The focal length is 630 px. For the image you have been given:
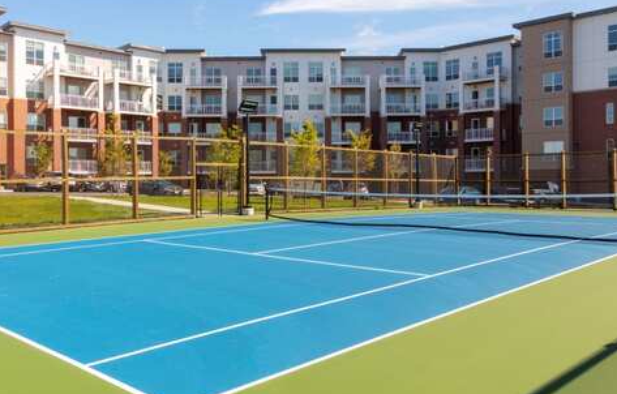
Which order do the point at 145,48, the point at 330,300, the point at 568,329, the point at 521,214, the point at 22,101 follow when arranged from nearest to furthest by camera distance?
the point at 568,329, the point at 330,300, the point at 521,214, the point at 22,101, the point at 145,48

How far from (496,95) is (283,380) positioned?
6545 centimetres

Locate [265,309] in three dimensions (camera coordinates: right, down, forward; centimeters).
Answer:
(-49, 127, 720)

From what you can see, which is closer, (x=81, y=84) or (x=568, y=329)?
(x=568, y=329)

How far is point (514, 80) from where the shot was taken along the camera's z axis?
2633 inches

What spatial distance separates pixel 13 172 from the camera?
173 feet

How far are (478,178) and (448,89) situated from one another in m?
13.2

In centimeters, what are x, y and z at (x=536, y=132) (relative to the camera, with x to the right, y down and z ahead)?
(2017, -572, 5621)

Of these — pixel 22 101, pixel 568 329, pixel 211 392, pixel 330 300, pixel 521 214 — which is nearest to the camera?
pixel 211 392

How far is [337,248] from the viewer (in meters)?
13.0

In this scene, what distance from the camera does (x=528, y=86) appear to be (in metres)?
56.3

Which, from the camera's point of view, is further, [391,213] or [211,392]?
[391,213]

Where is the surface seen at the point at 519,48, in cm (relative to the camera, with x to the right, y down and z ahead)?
(2222, -1558, 6650)

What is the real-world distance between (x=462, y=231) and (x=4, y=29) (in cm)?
5740

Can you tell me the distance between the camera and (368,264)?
35.2 feet

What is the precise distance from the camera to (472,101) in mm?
69201

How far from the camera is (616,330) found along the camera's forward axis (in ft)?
20.8

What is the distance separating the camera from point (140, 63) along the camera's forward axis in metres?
72.4

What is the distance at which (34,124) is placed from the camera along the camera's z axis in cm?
6275

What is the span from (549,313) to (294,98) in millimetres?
69771

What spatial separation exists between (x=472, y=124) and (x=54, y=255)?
63172mm

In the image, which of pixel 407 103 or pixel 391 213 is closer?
pixel 391 213

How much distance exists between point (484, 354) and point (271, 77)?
2830 inches
